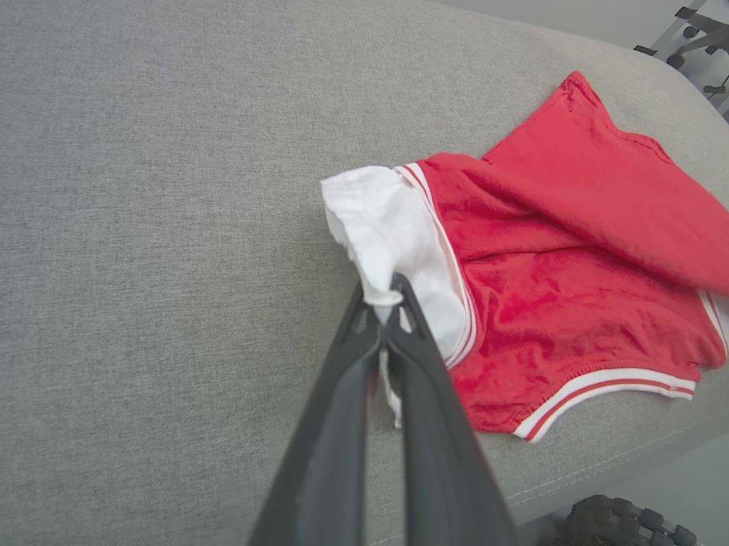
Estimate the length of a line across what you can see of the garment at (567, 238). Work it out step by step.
Actual span ≈ 20.9 cm
Endpoints: (519, 126), (632, 389)
Span in pixels = √((632 - 519)² + (389 - 126)²) = 286 px
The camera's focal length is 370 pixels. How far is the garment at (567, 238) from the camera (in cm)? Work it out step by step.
Depth = focal length · actual span / span in pixels = 370 · 20.9 / 286 = 27.0 cm
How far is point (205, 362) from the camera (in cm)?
17.1
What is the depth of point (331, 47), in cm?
29.3
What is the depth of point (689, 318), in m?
0.266
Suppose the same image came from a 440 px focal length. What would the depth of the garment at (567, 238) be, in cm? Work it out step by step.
Depth = focal length · actual span / span in pixels = 440 · 20.9 / 286 = 32.2 cm
